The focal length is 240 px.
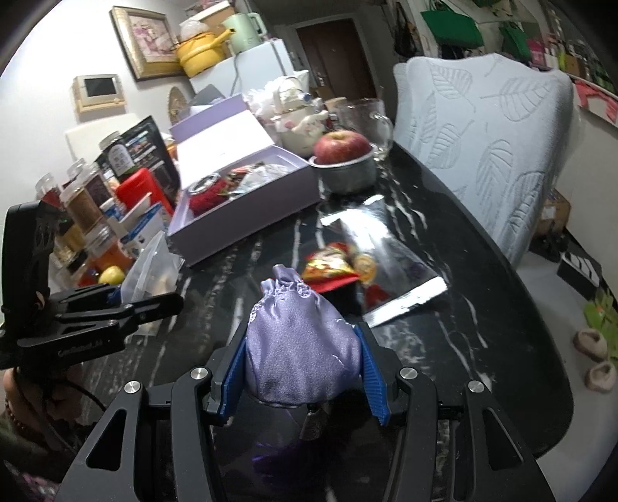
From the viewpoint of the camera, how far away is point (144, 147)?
1.487 feet

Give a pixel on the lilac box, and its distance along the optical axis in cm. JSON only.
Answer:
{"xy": [247, 212], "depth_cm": 30.8}

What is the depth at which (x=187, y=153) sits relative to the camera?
0.501 metres

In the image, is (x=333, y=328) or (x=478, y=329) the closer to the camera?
(x=333, y=328)

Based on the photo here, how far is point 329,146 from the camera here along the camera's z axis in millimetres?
273

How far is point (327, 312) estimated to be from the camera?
112 mm

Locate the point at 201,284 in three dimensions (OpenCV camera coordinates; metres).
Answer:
(-0.130, 0.025, 0.280)

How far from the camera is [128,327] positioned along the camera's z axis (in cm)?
11.9

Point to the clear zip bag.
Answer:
(151, 267)

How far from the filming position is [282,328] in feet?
0.320

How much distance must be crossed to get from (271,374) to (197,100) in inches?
33.45

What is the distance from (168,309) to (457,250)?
0.256m

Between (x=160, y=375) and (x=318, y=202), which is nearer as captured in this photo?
(x=160, y=375)

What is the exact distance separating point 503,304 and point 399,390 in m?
0.144

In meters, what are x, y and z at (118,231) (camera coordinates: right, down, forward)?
(-0.337, -0.059, 0.333)

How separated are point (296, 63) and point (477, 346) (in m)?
3.971

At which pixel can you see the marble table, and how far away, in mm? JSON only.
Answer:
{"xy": [464, 270], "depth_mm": 175}

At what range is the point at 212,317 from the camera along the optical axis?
230 mm

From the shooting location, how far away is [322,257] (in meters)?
0.193
